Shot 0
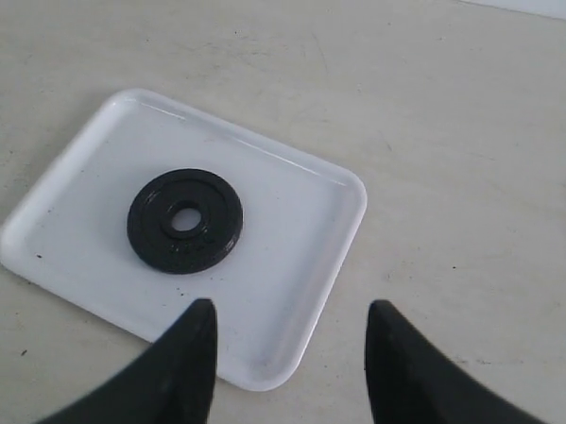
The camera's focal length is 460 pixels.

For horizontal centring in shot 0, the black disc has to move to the right.
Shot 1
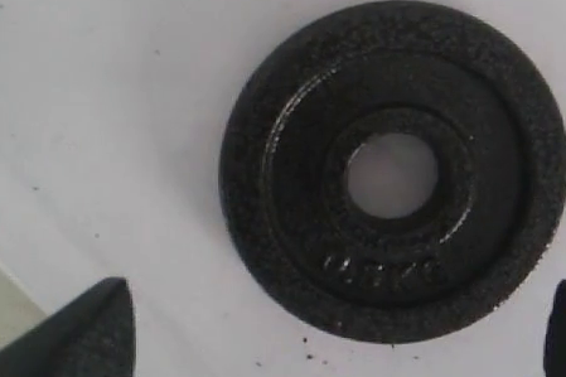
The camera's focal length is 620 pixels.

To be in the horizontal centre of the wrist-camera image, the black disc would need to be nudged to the left.
